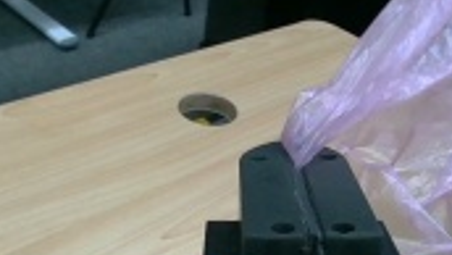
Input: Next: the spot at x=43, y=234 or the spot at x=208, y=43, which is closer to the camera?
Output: The spot at x=43, y=234.
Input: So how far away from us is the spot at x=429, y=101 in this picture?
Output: Approximately 14.3 cm.
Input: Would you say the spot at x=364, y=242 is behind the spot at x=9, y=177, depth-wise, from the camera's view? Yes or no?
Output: No.
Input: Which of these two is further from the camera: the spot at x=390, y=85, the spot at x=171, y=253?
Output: The spot at x=171, y=253.
